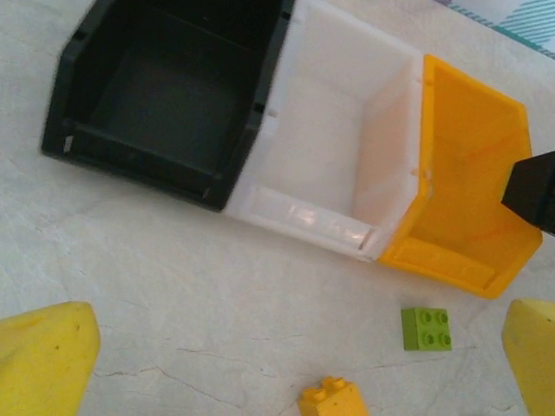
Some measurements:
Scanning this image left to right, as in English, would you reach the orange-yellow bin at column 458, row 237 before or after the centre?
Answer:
after
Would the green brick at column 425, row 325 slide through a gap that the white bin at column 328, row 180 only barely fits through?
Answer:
yes
